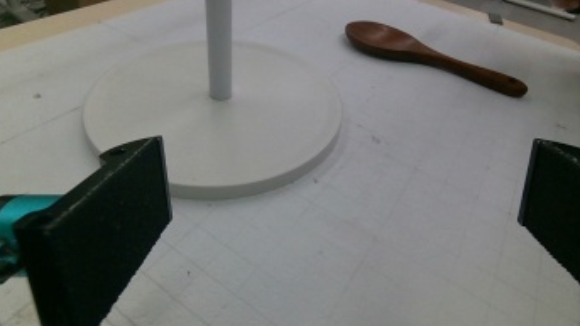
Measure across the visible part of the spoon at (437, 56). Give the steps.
Physical span: about 20.8 cm
Endpoints: (345, 30), (521, 81)
Apparent span = sqrt((521 - 345)^2 + (81 - 30)^2) = 183 px
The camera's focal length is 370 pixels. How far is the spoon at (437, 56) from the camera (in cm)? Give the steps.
Distance = focal length * physical span / apparent span = 370 * 20.8 / 183 = 42.1 cm
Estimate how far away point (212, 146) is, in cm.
25.9
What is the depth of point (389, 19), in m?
0.549
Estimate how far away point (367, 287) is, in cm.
19.7
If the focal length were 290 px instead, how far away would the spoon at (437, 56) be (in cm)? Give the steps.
Distance = focal length * physical span / apparent span = 290 * 20.8 / 183 = 33.0 cm
